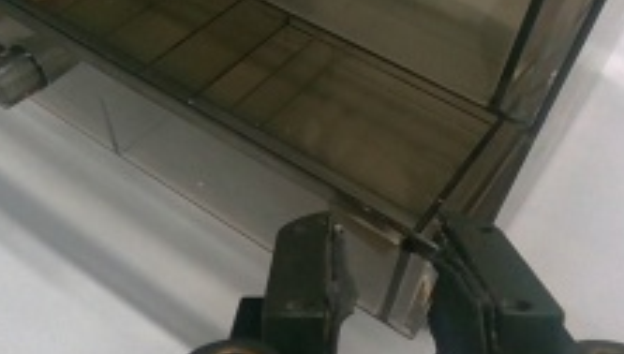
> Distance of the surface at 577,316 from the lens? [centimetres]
16 centimetres
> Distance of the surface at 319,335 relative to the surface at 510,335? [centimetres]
2 centimetres
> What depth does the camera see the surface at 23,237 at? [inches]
7 inches
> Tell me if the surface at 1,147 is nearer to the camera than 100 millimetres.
no
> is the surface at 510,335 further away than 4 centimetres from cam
yes
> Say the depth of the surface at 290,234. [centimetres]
9 centimetres
